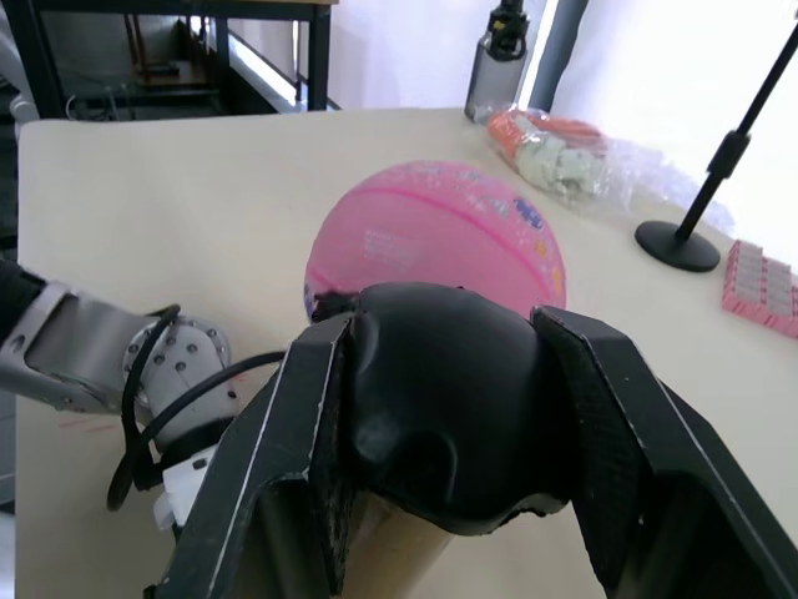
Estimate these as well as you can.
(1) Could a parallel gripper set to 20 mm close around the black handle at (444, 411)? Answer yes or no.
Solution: no
